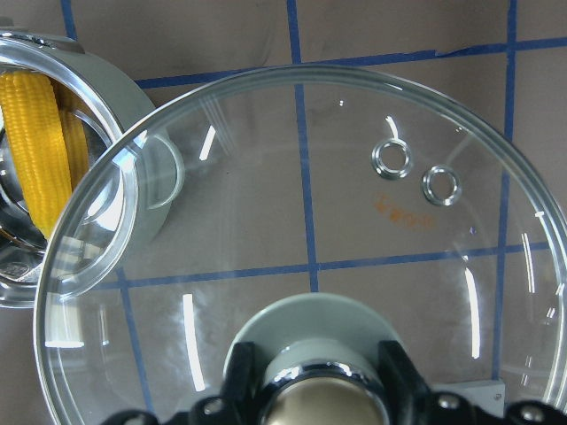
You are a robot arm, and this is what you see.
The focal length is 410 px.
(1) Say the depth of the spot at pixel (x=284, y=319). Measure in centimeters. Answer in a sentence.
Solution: The distance between the lens and the spot at pixel (x=284, y=319) is 15 centimeters.
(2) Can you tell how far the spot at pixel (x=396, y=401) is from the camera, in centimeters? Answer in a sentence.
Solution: The z-distance from the camera to the spot at pixel (x=396, y=401) is 13 centimeters.
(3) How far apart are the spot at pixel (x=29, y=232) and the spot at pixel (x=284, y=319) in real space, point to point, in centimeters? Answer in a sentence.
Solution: Measured point to point, the spot at pixel (x=29, y=232) and the spot at pixel (x=284, y=319) are 42 centimeters apart.
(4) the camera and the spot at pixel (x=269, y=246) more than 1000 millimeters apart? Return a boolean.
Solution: false
